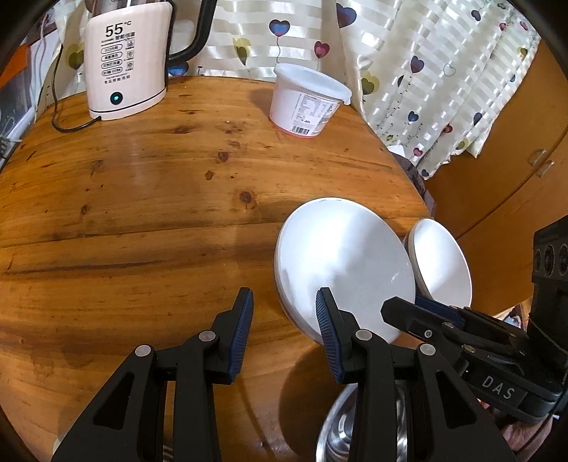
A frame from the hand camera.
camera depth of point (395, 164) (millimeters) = 374
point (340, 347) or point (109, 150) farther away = point (109, 150)
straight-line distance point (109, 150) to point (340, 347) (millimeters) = 300
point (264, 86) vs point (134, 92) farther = point (264, 86)
